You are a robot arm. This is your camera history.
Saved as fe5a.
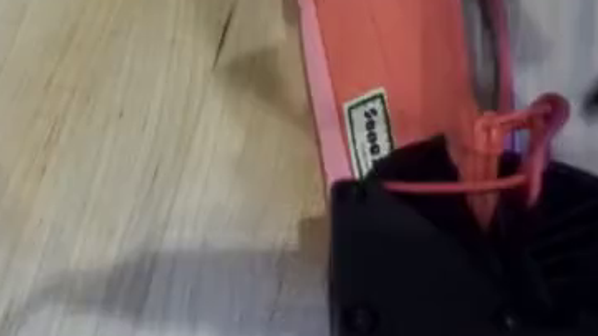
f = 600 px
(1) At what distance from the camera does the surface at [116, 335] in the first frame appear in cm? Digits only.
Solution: 24.2
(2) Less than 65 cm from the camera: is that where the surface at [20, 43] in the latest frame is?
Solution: Yes
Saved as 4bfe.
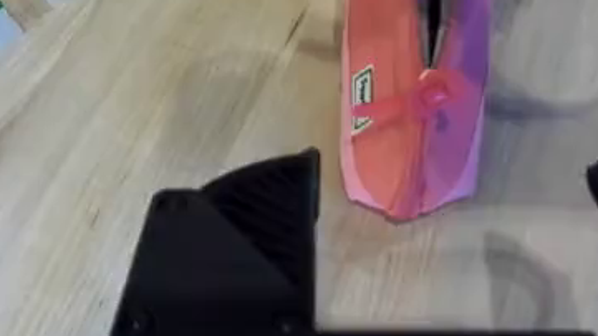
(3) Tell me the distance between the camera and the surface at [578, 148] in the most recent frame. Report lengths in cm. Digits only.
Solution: 36.6
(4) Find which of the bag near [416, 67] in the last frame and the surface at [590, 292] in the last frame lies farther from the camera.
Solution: surface at [590, 292] in the last frame
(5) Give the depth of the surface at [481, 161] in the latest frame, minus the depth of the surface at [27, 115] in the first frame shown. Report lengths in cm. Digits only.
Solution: 10.0
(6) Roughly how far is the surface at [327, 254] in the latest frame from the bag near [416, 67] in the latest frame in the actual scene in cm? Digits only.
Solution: 12.6
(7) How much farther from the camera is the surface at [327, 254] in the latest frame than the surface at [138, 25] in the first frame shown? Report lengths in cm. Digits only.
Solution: 7.3
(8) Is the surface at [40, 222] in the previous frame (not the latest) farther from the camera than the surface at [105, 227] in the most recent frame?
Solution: No
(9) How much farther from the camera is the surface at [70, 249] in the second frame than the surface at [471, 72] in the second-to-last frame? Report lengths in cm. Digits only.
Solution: 18.7
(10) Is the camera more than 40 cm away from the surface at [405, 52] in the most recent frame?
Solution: No
